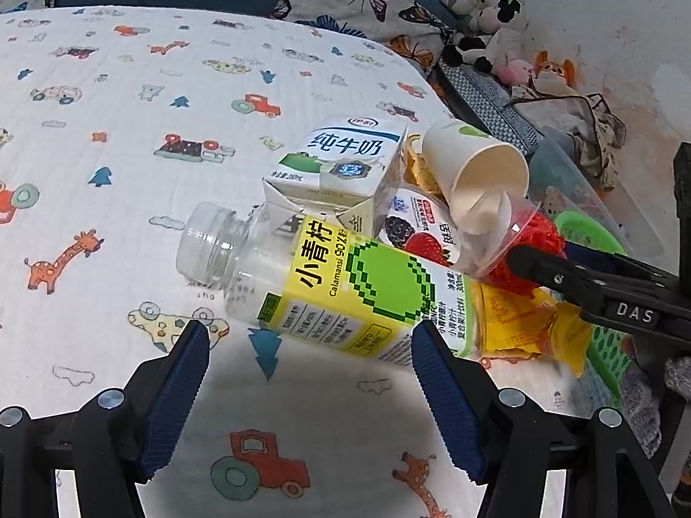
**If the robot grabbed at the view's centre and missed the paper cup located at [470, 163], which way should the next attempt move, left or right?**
right

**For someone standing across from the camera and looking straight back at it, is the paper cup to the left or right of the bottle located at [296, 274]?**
left

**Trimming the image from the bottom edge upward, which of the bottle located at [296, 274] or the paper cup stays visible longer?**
the paper cup

